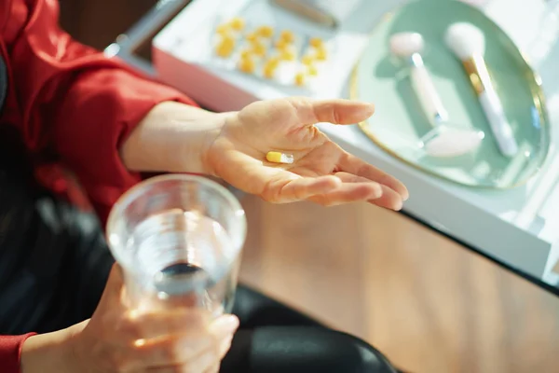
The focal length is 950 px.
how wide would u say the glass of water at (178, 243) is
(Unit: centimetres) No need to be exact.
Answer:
About 9 centimetres
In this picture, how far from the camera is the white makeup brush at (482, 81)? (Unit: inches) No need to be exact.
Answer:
About 31 inches
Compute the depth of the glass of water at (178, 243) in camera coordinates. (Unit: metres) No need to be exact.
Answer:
About 0.65 metres
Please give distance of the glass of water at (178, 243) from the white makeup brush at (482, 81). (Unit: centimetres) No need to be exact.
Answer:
About 31 centimetres
